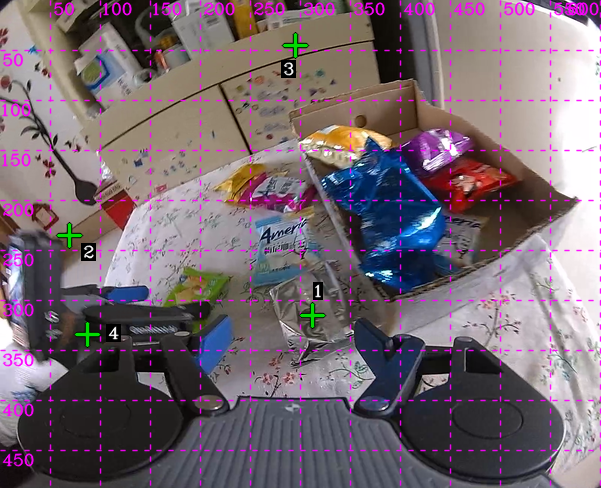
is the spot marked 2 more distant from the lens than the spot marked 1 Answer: Yes.
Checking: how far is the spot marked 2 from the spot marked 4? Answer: Approximately 131.8 centimetres.
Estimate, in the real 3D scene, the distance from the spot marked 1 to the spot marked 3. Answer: Approximately 40.3 centimetres.
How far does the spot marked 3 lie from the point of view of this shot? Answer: Approximately 34.8 centimetres.
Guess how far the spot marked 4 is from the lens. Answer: Approximately 15.3 centimetres.
